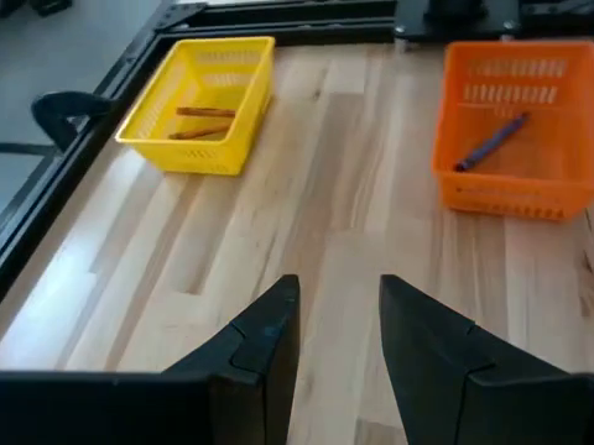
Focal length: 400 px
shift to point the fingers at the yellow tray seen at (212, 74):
left by 11.7 centimetres / up by 6.2 centimetres
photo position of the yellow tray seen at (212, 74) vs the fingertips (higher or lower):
higher
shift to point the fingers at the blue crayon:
right by 15.7 centimetres / up by 1.3 centimetres
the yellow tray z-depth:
44.6 centimetres
